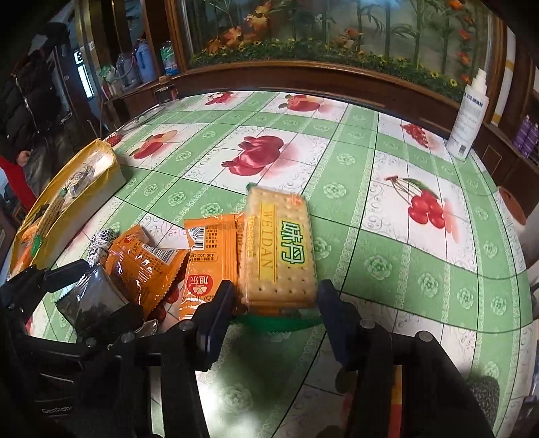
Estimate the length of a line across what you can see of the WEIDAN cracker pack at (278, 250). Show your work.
Physical span ≈ 4.8 cm
Edges: (242, 250), (313, 250)
Span in pixels = 313 - 242 = 71 px
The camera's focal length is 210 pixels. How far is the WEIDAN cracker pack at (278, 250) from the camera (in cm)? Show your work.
Depth = focal length × physical span / span in pixels = 210 × 4.8 / 71 = 14.2 cm
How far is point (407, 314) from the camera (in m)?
0.119
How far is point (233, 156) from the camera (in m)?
0.238
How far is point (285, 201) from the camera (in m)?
0.158
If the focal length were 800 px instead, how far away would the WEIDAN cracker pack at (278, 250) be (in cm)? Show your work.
Depth = focal length × physical span / span in pixels = 800 × 4.8 / 71 = 54.1 cm
